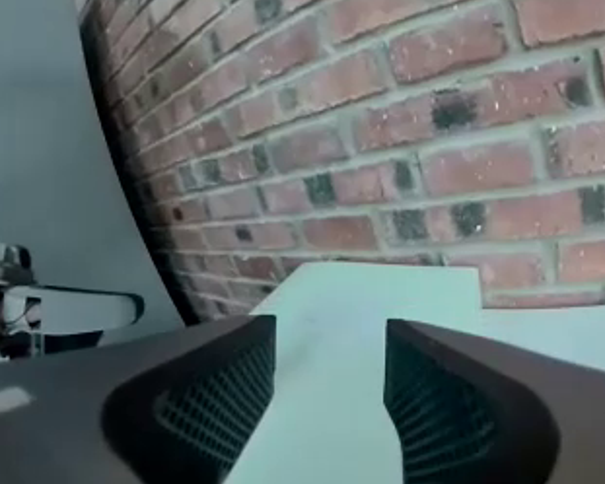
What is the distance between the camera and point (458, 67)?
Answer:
204 millimetres
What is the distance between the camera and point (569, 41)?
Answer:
142 millimetres
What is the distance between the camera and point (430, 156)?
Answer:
260 millimetres
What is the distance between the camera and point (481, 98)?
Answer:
207 millimetres
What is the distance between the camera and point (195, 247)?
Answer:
602 millimetres
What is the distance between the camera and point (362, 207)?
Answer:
332 millimetres
